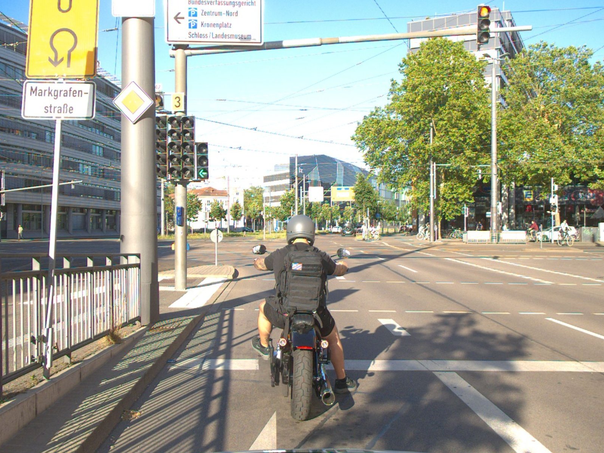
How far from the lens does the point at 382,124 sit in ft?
206

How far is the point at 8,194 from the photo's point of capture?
73043mm

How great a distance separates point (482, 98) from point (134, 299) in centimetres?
5890

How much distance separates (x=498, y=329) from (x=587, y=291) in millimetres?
6945

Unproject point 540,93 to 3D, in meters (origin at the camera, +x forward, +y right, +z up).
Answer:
(68.67, 26.74, 14.27)

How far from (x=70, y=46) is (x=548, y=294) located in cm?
1233

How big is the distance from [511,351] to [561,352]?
0.63m

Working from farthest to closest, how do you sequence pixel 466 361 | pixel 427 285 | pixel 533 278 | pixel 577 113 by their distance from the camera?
pixel 577 113, pixel 533 278, pixel 427 285, pixel 466 361

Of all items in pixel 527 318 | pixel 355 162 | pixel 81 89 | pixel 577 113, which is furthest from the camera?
pixel 577 113

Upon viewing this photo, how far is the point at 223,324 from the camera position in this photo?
924cm

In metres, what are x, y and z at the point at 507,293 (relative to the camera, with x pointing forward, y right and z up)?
(14.51, 4.87, -1.50)

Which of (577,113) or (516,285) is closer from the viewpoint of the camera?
(516,285)

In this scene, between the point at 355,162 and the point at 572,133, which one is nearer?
the point at 355,162

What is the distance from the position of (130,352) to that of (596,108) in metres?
64.2

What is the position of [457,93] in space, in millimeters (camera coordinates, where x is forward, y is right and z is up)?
(60969, 15499, 12655)

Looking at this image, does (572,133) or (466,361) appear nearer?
(466,361)

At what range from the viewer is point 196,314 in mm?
9847

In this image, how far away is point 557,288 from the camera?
1573 centimetres

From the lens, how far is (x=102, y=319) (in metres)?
6.55

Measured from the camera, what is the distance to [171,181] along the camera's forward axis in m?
13.8

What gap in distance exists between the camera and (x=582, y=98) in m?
60.6

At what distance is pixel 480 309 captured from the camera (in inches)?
452

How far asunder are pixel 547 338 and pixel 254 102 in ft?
50.5
